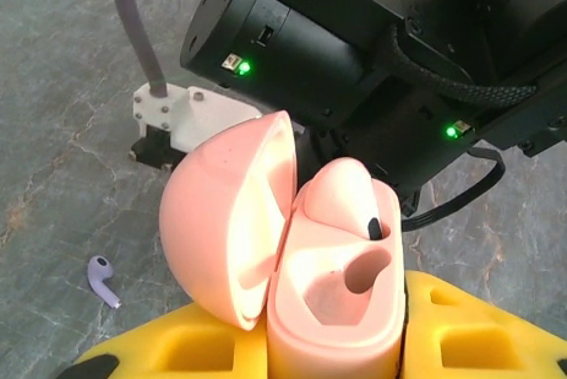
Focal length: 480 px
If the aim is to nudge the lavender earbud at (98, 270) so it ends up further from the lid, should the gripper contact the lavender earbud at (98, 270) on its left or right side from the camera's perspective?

right

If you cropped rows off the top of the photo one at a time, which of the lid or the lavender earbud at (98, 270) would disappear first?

the lid

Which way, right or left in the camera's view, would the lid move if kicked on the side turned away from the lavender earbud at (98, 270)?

left

